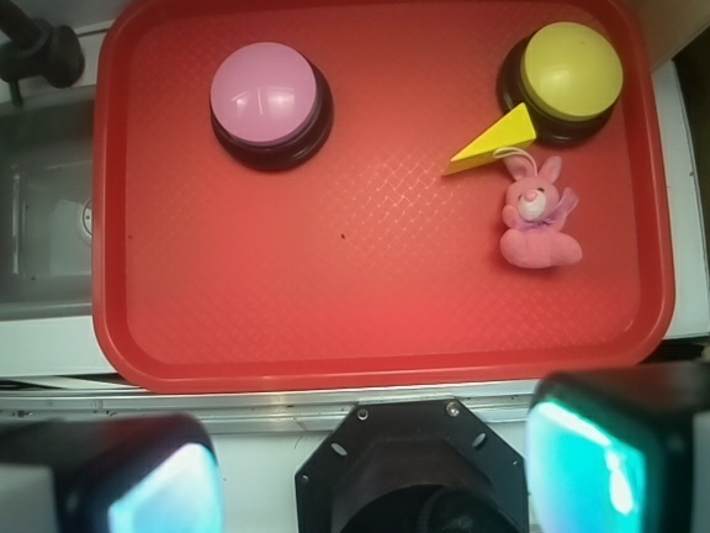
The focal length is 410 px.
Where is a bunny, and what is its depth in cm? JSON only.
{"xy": [535, 243], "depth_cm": 26.8}
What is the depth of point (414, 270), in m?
0.296
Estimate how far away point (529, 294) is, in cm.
29.7
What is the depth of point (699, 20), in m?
0.226
